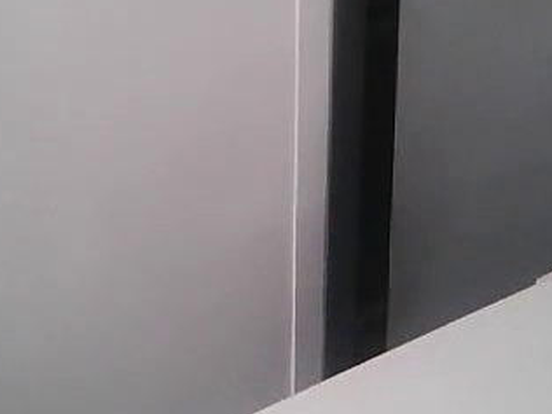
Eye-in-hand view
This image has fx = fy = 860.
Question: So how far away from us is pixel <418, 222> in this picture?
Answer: I'd say 49.5 inches.

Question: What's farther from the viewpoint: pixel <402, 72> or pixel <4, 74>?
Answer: The farther one is pixel <402, 72>.

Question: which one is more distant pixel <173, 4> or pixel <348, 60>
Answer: That's pixel <348, 60>.

